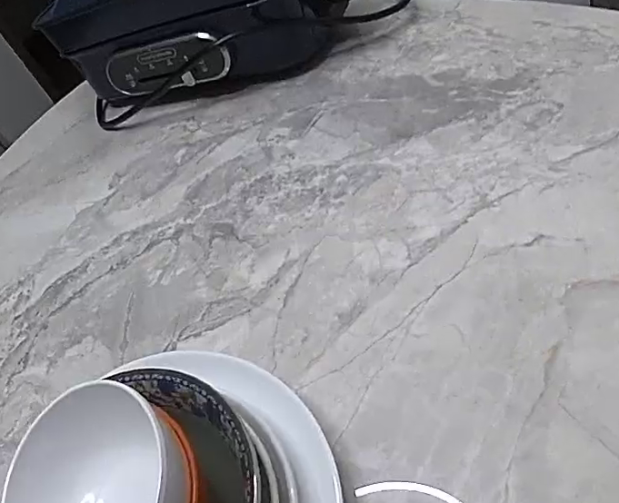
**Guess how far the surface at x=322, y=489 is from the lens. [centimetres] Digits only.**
23.9

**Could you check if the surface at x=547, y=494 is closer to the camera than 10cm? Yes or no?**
No.

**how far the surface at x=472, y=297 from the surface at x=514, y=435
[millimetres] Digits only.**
88

